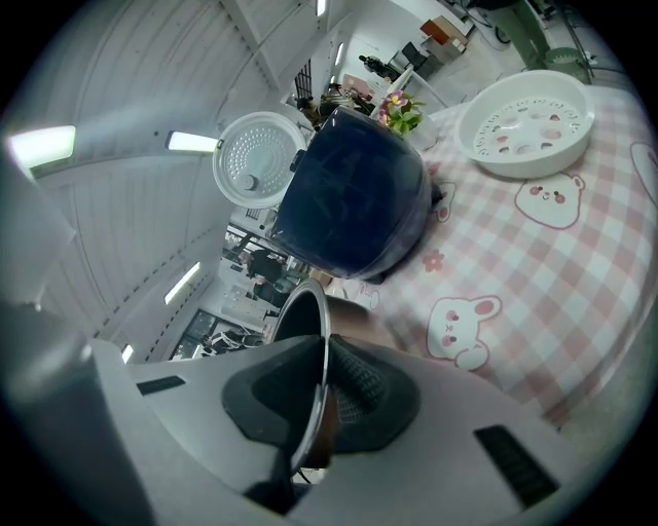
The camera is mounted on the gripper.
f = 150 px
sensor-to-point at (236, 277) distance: 4.40 metres.
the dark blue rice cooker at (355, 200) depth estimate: 0.16 metres.
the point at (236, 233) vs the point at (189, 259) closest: The point at (189, 259).
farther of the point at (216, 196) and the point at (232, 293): The point at (232, 293).
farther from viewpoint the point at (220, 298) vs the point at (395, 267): The point at (220, 298).
